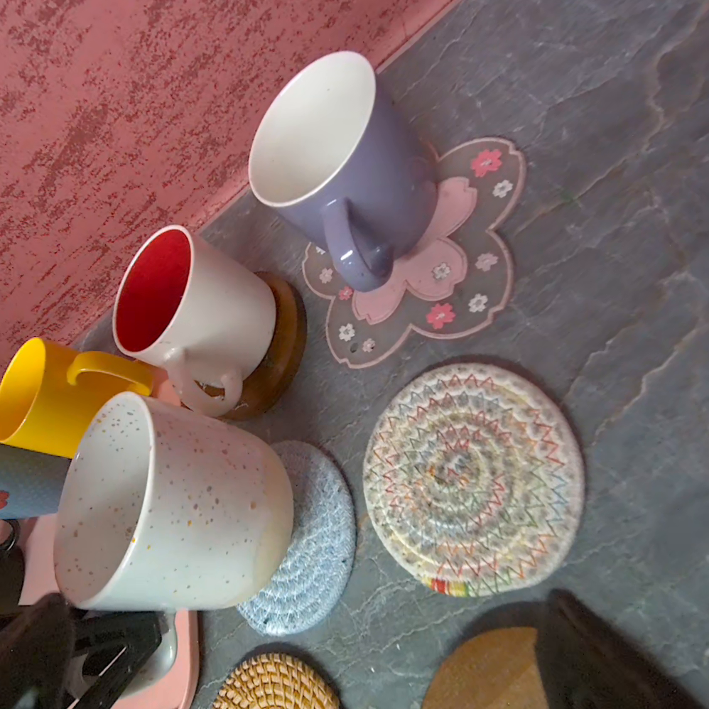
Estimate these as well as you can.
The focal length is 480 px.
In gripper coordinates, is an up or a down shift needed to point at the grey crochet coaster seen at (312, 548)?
down
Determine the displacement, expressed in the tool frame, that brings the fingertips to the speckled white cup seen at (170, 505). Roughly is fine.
49 millimeters left, then 53 millimeters down, then 86 millimeters forward
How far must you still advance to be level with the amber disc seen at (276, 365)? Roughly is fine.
229 millimeters
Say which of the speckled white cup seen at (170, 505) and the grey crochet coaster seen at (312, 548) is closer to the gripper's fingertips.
the speckled white cup
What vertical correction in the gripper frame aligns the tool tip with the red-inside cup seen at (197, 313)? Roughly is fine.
23 millimeters down
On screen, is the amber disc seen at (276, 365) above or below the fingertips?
above
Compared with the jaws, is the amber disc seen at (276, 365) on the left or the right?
left
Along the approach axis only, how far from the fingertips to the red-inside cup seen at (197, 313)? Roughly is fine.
204 millimeters
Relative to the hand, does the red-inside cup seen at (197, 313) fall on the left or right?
left
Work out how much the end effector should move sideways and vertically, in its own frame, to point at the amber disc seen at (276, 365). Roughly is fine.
10 millimeters left, then 70 millimeters down
